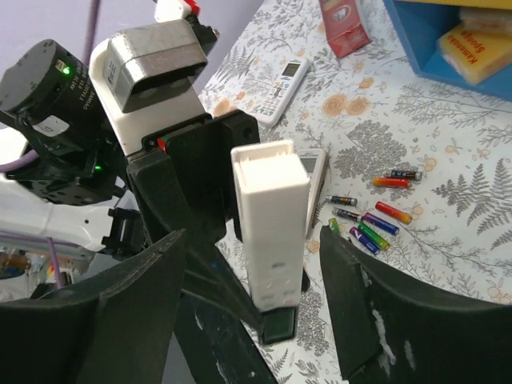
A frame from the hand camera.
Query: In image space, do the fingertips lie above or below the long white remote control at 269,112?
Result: The fingertips appear below the long white remote control at 269,112 in the frame.
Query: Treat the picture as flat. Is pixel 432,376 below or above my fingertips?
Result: Pixel 432,376 appears below the fingertips in the picture.
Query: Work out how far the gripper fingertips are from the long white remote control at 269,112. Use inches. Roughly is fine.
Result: 17 inches, roughly.
